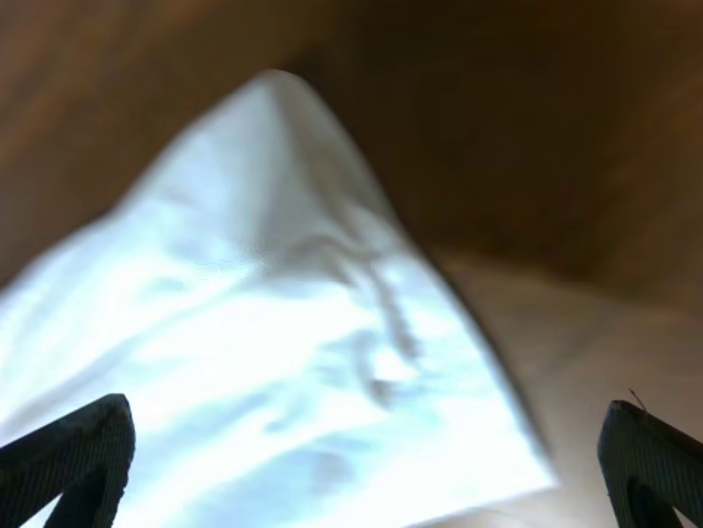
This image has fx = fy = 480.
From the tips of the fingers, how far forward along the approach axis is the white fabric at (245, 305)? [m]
0.074
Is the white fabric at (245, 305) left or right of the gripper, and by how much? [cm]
left: 4.3
